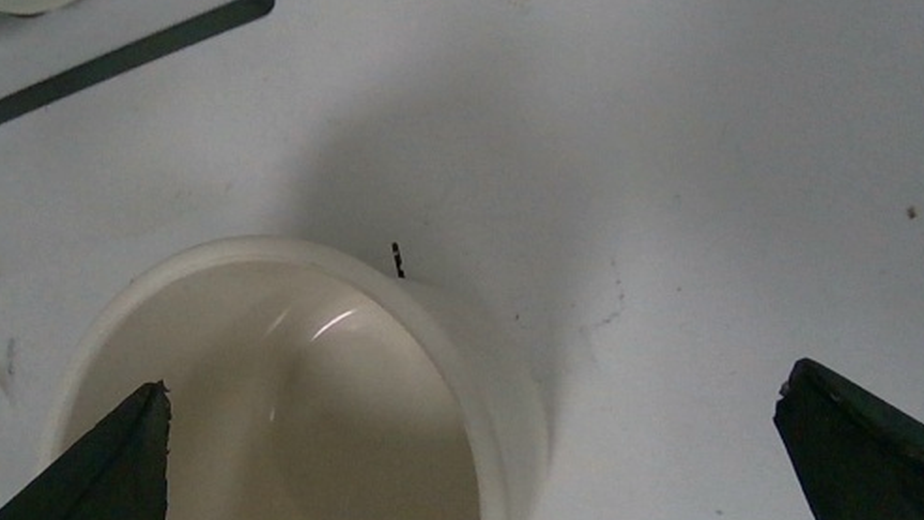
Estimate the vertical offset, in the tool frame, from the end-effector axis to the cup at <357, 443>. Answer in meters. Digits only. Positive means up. -0.097
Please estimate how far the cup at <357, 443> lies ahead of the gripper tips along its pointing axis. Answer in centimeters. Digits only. 8.1
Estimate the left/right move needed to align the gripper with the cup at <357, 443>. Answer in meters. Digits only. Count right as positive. -0.015
